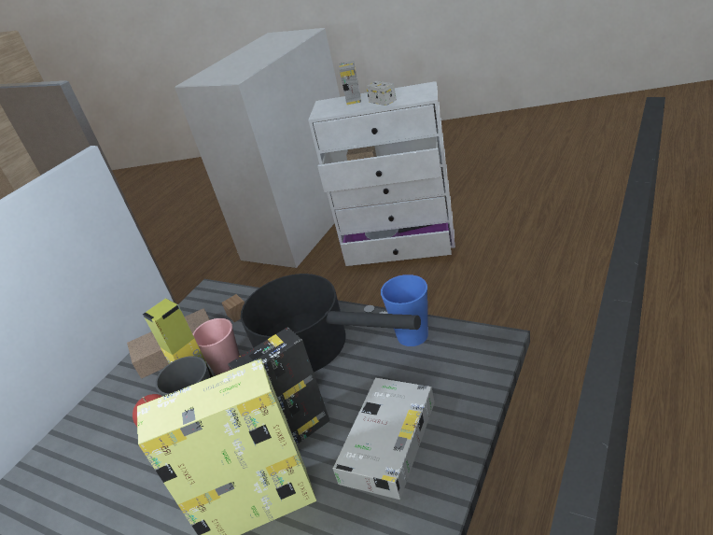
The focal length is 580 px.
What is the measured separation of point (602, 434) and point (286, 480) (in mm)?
506

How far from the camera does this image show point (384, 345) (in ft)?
3.30

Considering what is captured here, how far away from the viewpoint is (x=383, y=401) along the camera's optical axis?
33.64 inches

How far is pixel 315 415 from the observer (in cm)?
87.1

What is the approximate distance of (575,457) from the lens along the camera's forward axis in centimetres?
32.4

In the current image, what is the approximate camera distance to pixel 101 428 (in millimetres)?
981

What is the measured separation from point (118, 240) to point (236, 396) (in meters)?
0.75

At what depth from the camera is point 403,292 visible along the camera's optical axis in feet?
3.27

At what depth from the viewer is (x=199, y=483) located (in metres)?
0.70

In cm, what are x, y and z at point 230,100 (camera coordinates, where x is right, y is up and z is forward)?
(-53.1, 70.7, 244.4)

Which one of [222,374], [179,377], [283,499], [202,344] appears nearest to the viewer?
[222,374]

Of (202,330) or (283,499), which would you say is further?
(202,330)

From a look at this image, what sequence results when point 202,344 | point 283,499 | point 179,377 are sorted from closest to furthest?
1. point 283,499
2. point 179,377
3. point 202,344

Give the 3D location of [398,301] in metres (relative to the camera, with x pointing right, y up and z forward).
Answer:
(0.072, -0.058, 1.002)

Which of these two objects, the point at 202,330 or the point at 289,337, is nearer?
the point at 289,337

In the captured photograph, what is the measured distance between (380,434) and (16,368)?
2.428ft

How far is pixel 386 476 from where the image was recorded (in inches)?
29.59

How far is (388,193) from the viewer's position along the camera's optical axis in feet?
8.64

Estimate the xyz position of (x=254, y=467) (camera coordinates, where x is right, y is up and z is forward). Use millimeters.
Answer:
(-126, -246, 713)

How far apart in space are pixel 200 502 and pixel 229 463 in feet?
0.23

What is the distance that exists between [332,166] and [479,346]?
1628 mm

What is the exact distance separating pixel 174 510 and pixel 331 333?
0.35m

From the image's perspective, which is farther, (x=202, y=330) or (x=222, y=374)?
(x=202, y=330)
